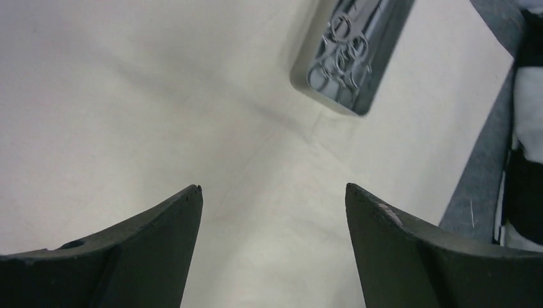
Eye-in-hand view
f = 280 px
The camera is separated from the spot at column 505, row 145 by 49.9 centimetres.
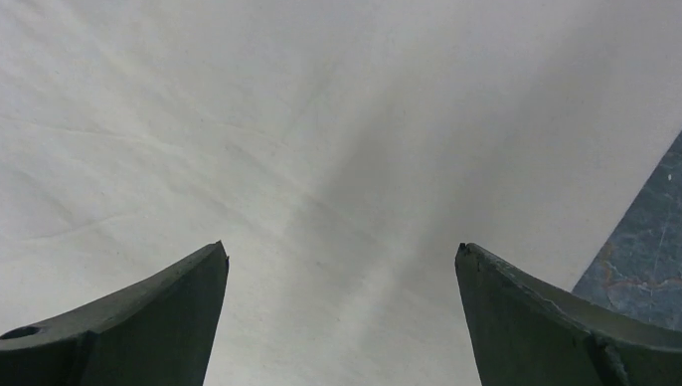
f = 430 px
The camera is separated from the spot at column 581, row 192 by 20.0 centimetres.
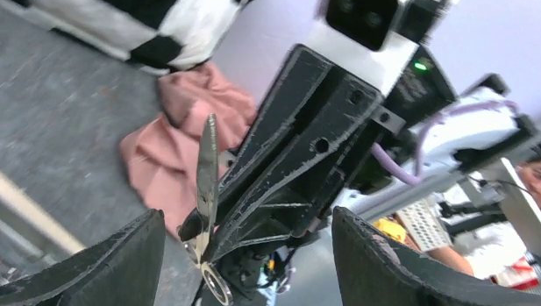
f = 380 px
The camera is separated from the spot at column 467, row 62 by 72.5 centimetres.
